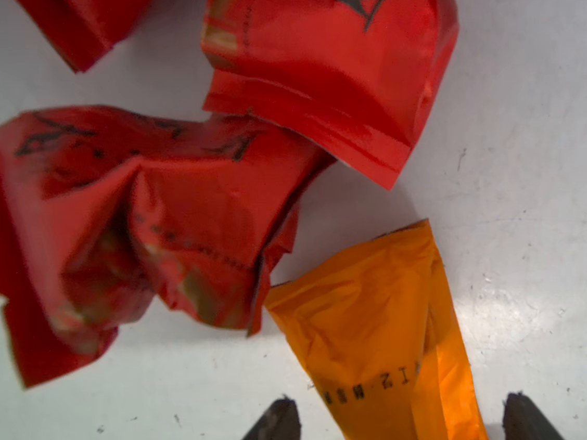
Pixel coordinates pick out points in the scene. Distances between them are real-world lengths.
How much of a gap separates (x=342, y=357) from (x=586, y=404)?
0.360ft

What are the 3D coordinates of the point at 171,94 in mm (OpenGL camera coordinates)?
(-30, 31, -103)

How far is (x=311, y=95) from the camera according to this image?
7.6 cm

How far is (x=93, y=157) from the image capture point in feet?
0.254

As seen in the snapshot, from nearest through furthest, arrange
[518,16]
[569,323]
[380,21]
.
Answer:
[380,21], [518,16], [569,323]

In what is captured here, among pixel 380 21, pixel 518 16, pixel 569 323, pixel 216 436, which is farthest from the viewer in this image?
pixel 216 436

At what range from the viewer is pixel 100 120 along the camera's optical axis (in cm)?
8.6

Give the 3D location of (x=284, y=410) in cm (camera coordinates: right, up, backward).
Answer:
(-0.1, -4.0, -8.2)

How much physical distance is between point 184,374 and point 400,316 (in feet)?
0.246

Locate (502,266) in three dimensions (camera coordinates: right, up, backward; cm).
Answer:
(7.0, -1.5, -10.5)

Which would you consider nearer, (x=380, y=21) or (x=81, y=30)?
(x=380, y=21)

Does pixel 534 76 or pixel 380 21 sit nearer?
pixel 380 21

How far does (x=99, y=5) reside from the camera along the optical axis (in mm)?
81

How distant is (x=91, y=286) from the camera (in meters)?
0.076

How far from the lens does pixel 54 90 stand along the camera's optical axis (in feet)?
0.351

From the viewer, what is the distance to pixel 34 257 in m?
0.077

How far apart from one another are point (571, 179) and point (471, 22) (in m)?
0.057

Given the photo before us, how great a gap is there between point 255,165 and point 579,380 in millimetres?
141

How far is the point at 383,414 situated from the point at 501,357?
57mm

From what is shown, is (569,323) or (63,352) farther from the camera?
(569,323)

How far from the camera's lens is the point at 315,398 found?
12.6 cm

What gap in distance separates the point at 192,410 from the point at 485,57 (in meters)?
0.141

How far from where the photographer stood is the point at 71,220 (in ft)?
0.232
